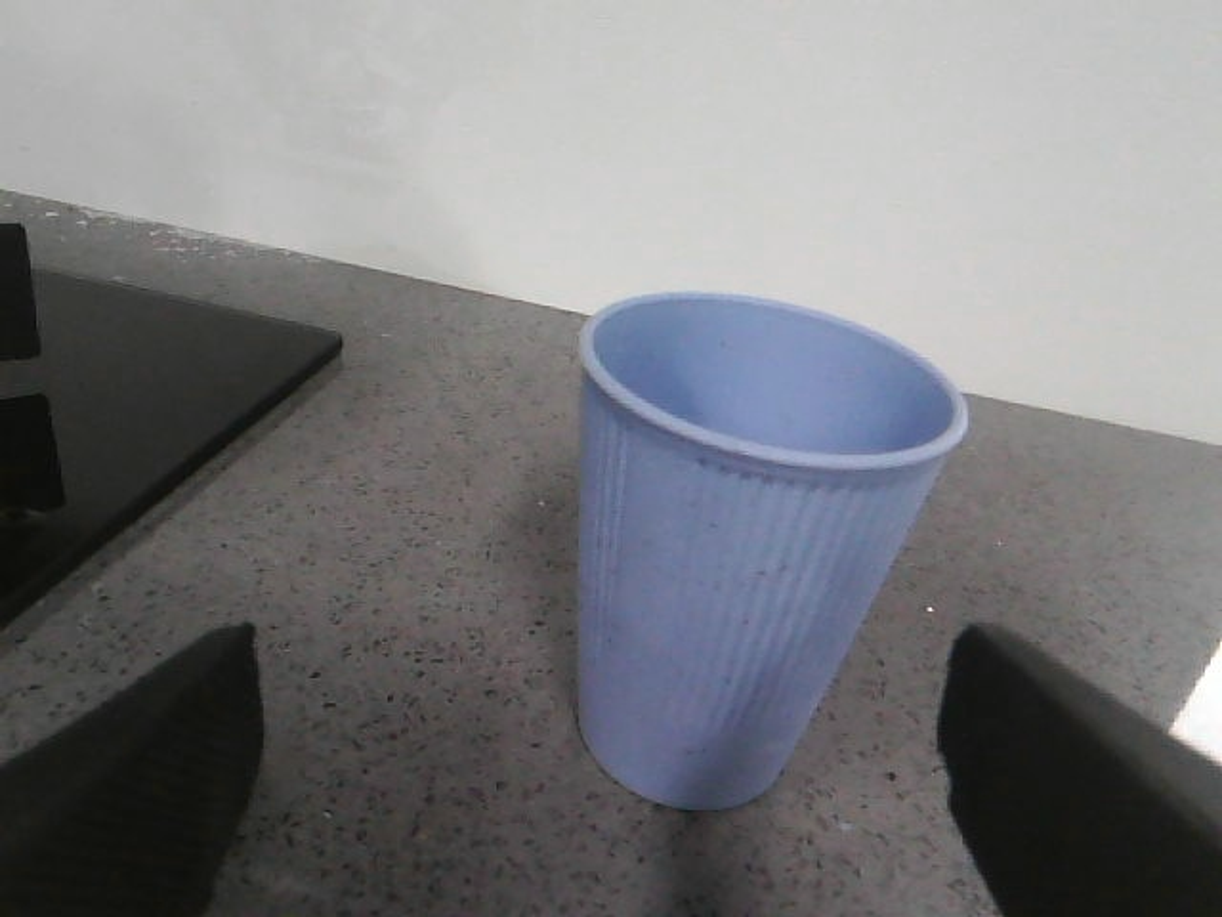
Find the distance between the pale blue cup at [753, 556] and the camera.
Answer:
16.7 centimeters
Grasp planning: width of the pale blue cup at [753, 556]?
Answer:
6.5 centimeters
